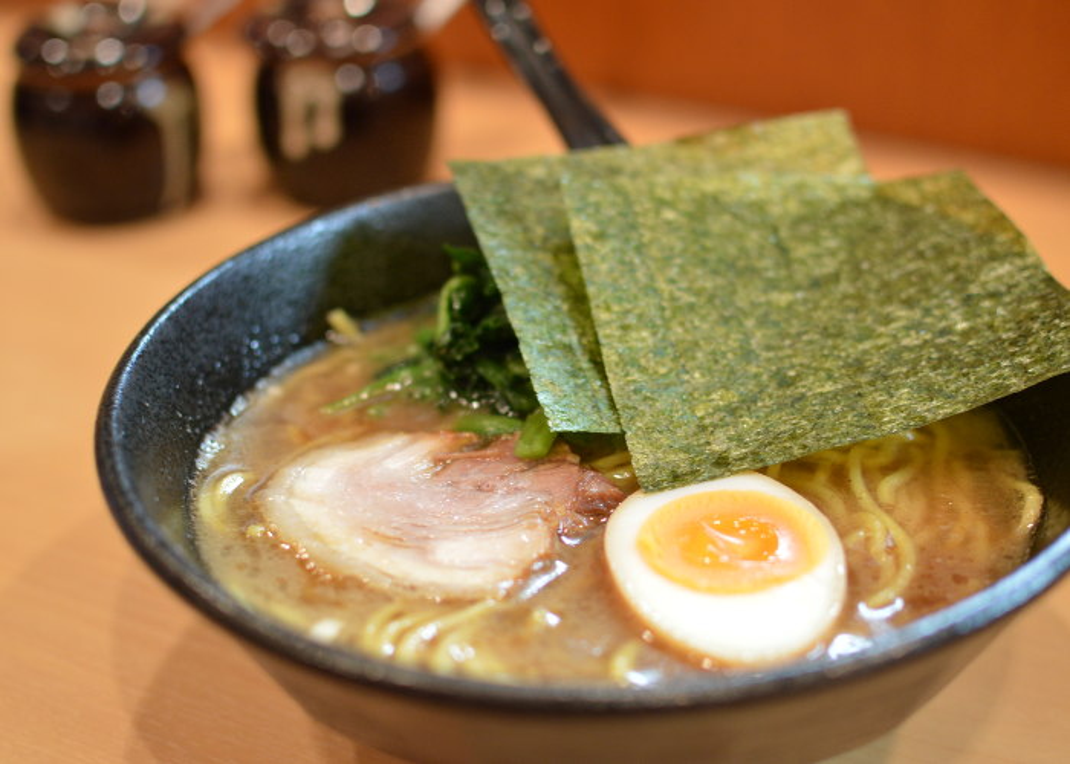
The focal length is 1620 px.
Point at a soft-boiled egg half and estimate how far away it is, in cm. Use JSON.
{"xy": [728, 567], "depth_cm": 29.9}
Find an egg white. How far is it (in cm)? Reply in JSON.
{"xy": [728, 613], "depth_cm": 29.0}
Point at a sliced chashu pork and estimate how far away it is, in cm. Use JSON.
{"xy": [431, 509], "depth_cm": 32.8}
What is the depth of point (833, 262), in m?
0.37
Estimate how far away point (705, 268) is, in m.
0.37
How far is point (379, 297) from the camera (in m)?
0.41
